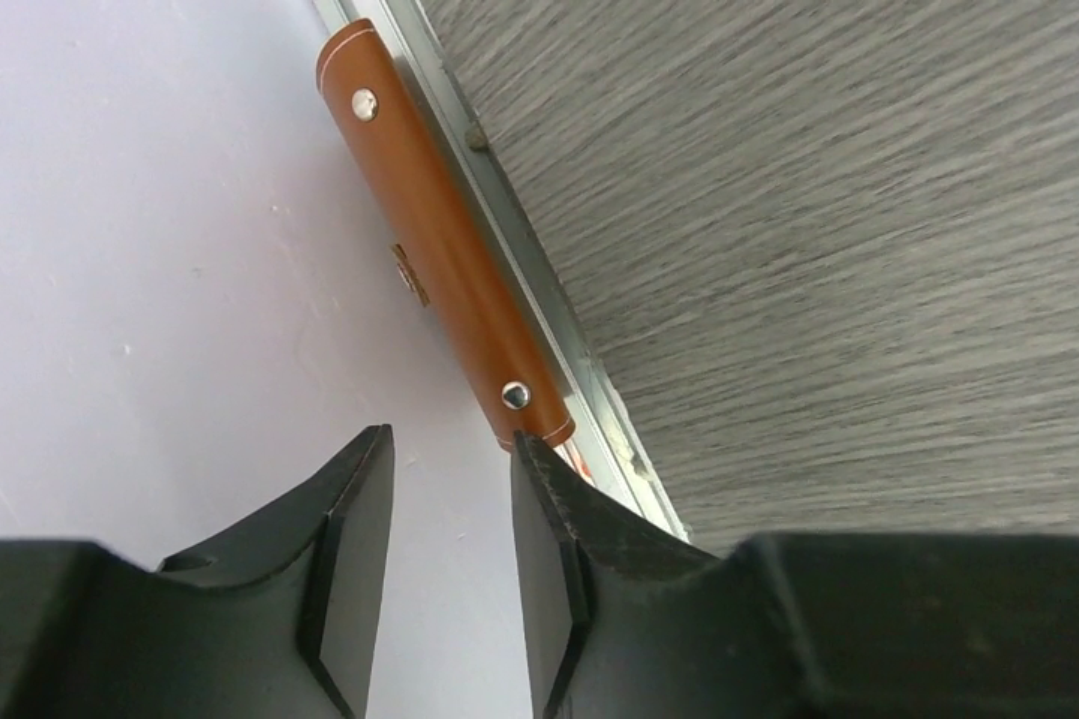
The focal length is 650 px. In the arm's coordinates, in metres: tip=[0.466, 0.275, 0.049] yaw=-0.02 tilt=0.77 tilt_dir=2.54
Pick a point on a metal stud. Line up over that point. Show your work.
Metal stud: at (516, 396)
Where the gripper would land: (486, 414)
Error right in the picture ≈ 0.009 m
Error up in the picture ≈ 0.008 m
Picture right, in the arm's axes = (cos(yaw), sin(yaw)) = (cos(-0.02), sin(-0.02)) = (1.000, -0.020)
Picture up, in the arm's axes = (-sin(yaw), cos(yaw)) = (0.020, 1.000)
Move = error right · picture right + error up · picture up = 0.009 · (1.000, -0.020) + 0.008 · (0.020, 1.000) = (0.009, 0.008) m
Target = tip + move = (0.466, 0.275) + (0.009, 0.008) = (0.475, 0.283) m
Length of the move = √(0.009² + 0.008²) = 0.012 m
Lined up to begin with (within 0.02 m)? 0.012 < 0.02, so yes
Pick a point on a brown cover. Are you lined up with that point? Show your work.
Brown cover: at (402, 164)
Where the gripper would land: (486, 414)
Error right in the picture ≈ -0.021 m
Error up in the picture ≈ 0.059 m
Picture right, in the arm's axes = (cos(yaw), sin(yaw)) = (cos(-0.02), sin(-0.02)) = (1.000, -0.020)
Picture up, in the arm's axes = (-sin(yaw), cos(yaw)) = (0.020, 1.000)
Move = error right · picture right + error up · picture up = -0.021 · (1.000, -0.020) + 0.059 · (0.020, 1.000) = (-0.020, 0.059) m
Target = tip + move = (0.466, 0.275) + (-0.020, 0.059) = (0.446, 0.334) m
Length of the move = √((-0.020)² + 0.059²) = 0.062 m
Lined up (within 0.02 m)? 0.062 ≥ 0.02, so no
